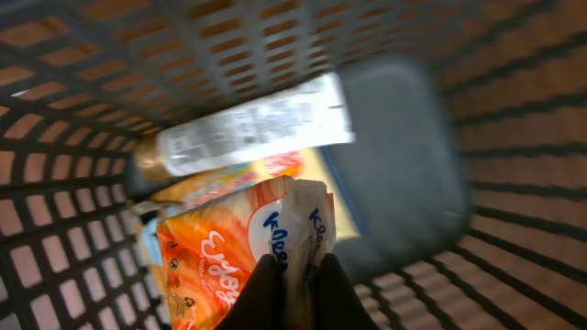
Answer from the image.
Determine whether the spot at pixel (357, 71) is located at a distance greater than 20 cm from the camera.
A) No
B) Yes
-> B
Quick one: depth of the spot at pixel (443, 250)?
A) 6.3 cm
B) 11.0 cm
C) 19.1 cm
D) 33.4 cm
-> D
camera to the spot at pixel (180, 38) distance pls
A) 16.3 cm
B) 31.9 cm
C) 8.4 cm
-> A
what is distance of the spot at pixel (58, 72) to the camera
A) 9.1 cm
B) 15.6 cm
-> B
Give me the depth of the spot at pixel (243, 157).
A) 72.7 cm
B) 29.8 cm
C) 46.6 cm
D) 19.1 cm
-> B
